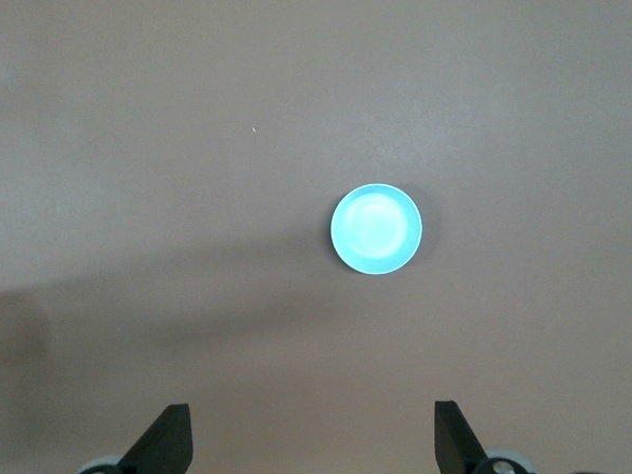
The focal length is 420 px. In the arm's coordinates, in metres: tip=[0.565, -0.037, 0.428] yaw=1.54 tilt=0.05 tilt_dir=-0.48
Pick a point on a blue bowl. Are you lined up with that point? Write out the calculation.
Blue bowl: at (376, 230)
Where the gripper would land: (336, 253)
Offset right in the picture: about 0.056 m
Offset up in the picture: about 0.030 m
Picture right, in the arm's axes = (cos(yaw), sin(yaw)) = (cos(1.54), sin(1.54)) = (0.031, 1.000)
Picture up, in the arm's axes = (-sin(yaw), cos(yaw)) = (-1.000, 0.031)
Move = offset right * picture right + offset up * picture up = 0.056 * (0.031, 1.000) + 0.030 * (-1.000, 0.031) = (-0.028, 0.057) m
Goal = tip + move = (0.565, -0.037) + (-0.028, 0.057) = (0.537, 0.020) m
Length of the move = sqrt((-0.028)^2 + 0.057^2) = 0.064 m
Lined up (within 0.02 m)? 0.064 >= 0.02, so no
